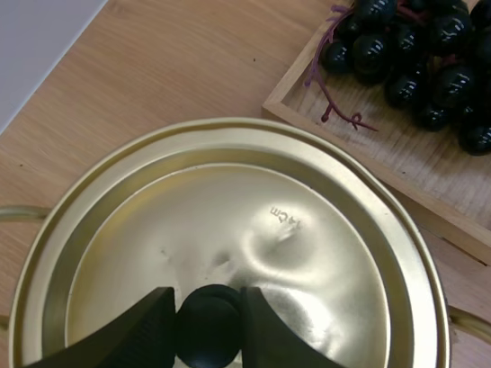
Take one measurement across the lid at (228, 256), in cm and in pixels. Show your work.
Actual size: about 16.1 cm
Endpoints: (42, 228), (440, 289)
Apparent size = sqrt((440 - 42)^2 + (289 - 228)^2) = 403 px
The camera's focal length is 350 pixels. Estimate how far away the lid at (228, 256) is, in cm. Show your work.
Depth = focal length * actual size / apparent size = 350 * 16.1 / 403 = 14.0 cm
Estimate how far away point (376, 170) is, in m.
0.19
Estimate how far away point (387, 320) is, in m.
0.13
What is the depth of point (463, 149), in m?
0.19
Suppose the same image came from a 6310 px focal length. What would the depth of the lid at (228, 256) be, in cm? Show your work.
Depth = focal length * actual size / apparent size = 6310 * 16.1 / 403 = 252.1 cm
